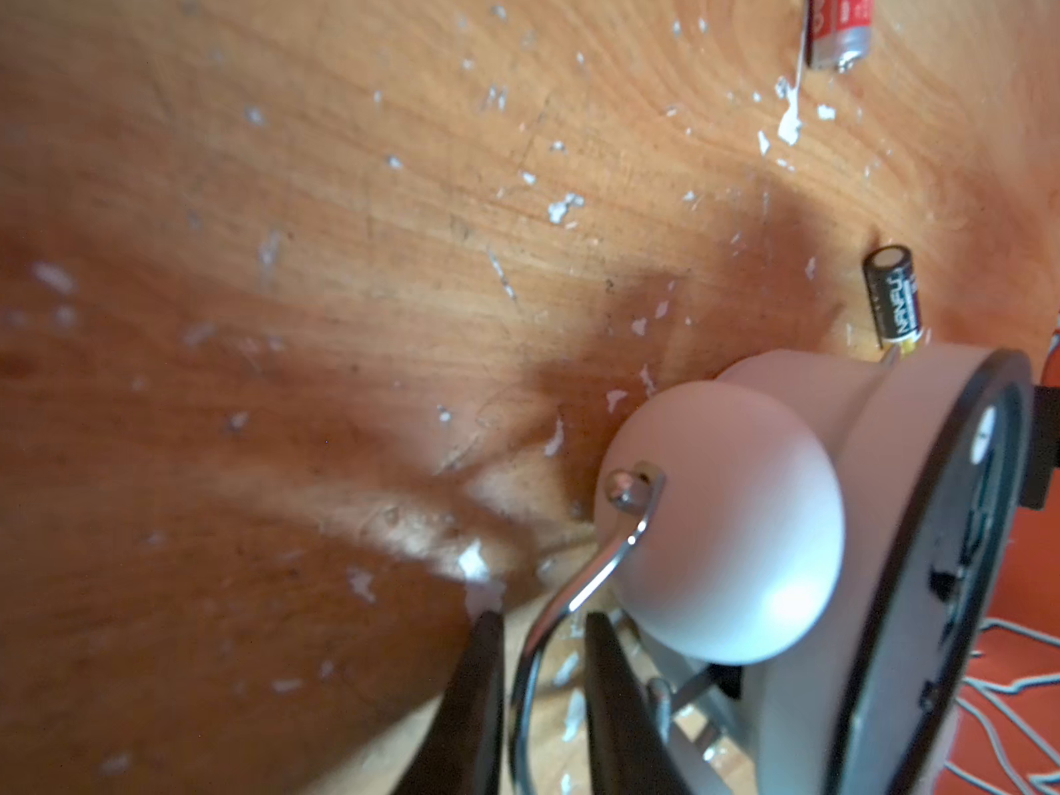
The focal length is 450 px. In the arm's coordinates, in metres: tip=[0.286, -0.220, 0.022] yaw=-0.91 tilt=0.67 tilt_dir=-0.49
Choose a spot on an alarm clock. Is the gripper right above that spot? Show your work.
Alarm clock: at (723, 522)
Going straight down, the gripper lands at: (527, 615)
Offset right in the picture ~ 0.016 m
Offset up in the picture ~ 0.032 m
Picture right, in the arm's axes = (cos(yaw), sin(yaw)) = (cos(-0.91), sin(-0.91)) = (0.614, -0.790)
Picture up, in the arm's axes = (-sin(yaw), cos(yaw)) = (0.790, 0.614)
Move = offset right * picture right + offset up * picture up = 0.016 * (0.614, -0.790) + 0.032 * (0.790, 0.614) = (0.035, 0.007) m
Goal = tip + move = (0.286, -0.220) + (0.035, 0.007) = (0.321, -0.213) m
Distance to move = sqrt(0.035**2 + 0.007**2) = 0.036 m
Lined up (within 0.02 m)? 0.036 >= 0.02, so no
